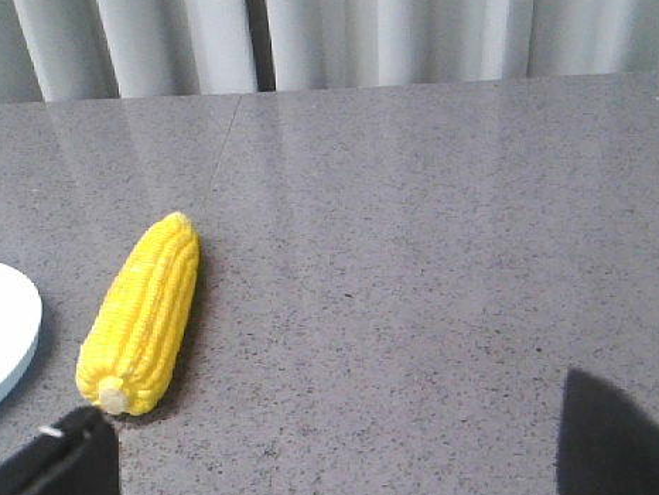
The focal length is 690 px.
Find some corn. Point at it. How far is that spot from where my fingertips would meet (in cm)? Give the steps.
Where the fingertips would meet: pixel (347, 451), depth ≈ 11.7 cm
Corn: pixel (130, 347), depth ≈ 37.2 cm
Forward = object depth − fingertip depth = 37.2 − 11.7 = 25.5 cm
Right of the fingertips ≈ -10.9 cm
Down from the fingertips ≈ 1.4 cm
Straight-line distance = √(forward² + right² + down²) = √(25.5² + (-10.9)² + 1.4²) = 27.8 cm
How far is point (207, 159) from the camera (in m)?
0.643
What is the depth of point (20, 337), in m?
0.435
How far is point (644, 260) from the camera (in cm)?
47.5
